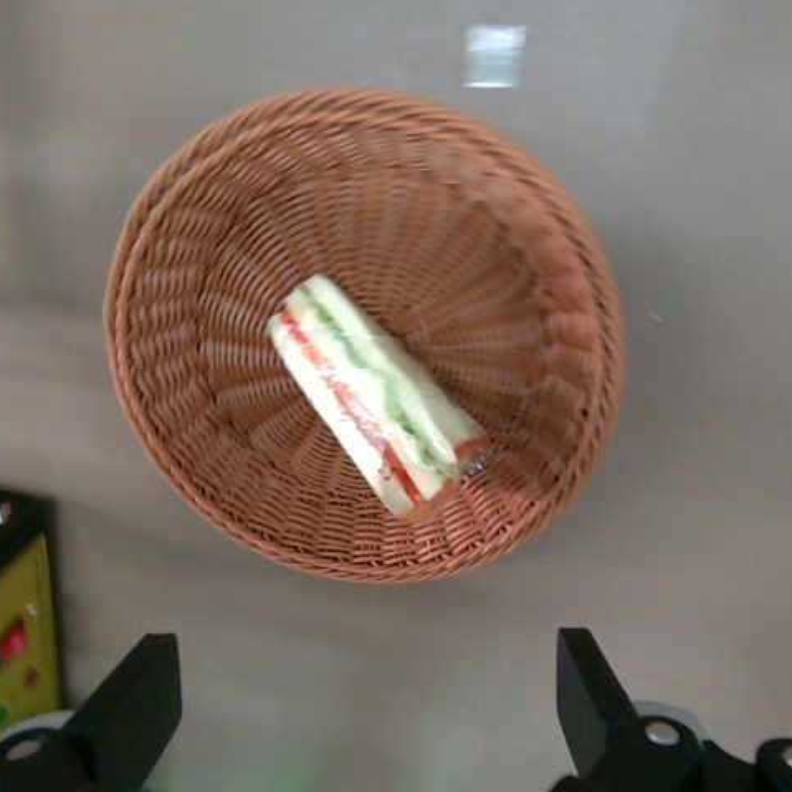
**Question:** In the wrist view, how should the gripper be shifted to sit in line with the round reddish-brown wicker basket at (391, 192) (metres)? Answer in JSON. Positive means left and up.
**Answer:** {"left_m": -0.002, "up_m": 0.138}

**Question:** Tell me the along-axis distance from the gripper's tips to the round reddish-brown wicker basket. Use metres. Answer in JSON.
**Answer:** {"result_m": 0.229}

